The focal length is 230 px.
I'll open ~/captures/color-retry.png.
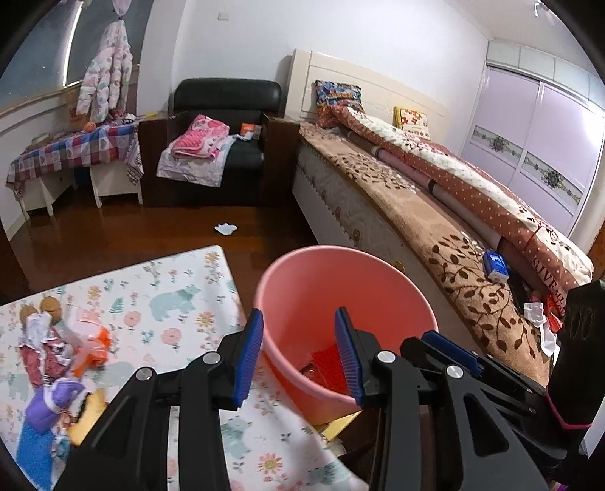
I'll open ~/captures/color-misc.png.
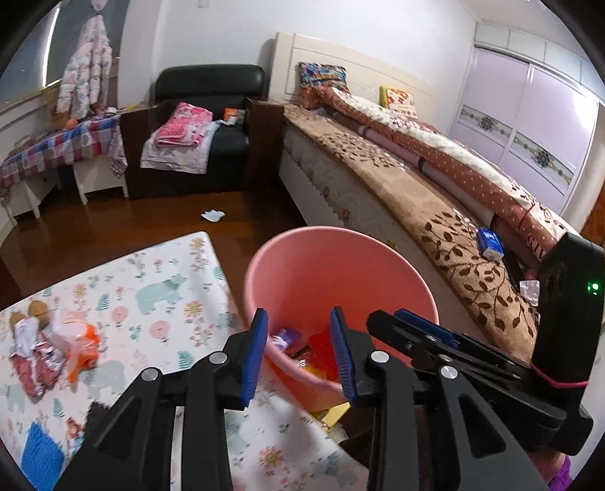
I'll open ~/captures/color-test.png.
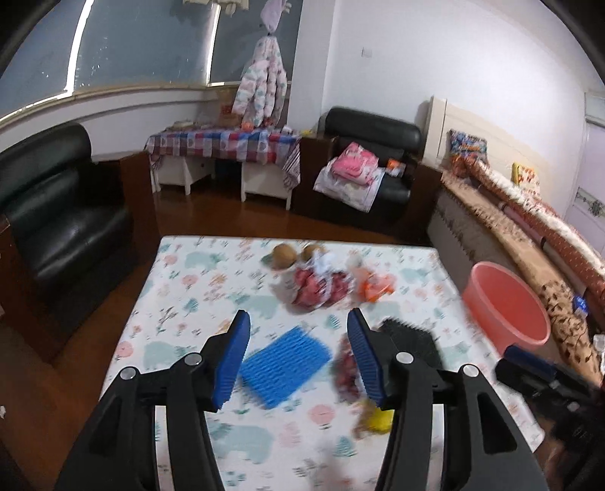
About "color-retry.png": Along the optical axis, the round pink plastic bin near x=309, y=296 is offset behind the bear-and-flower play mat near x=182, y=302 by nine centimetres.
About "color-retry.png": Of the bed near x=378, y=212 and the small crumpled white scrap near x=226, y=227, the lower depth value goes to the bed.
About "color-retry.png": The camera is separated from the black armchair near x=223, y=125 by one hundred twenty-four centimetres.
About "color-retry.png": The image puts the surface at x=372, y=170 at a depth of seventy-nine centimetres.
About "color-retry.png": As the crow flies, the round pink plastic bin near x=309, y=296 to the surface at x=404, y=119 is two hundred four centimetres.
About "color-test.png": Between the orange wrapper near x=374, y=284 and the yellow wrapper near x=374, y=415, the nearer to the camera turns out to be the yellow wrapper.
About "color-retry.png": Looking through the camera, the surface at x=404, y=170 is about eighty-four centimetres away.
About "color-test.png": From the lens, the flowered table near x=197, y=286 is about thirty centimetres away.
